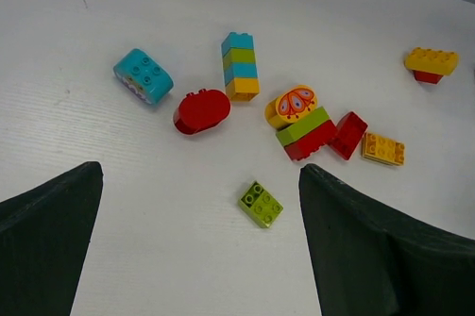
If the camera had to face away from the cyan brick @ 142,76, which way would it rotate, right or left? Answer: right
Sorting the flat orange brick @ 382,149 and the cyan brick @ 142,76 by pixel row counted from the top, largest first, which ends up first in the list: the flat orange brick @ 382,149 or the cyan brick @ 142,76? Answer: the flat orange brick
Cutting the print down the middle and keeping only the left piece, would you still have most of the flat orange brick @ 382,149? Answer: no
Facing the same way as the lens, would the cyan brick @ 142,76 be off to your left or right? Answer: left
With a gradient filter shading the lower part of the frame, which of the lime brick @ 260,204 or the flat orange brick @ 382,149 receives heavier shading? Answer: the lime brick
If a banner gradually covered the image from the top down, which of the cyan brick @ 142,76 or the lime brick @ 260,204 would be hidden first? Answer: the cyan brick
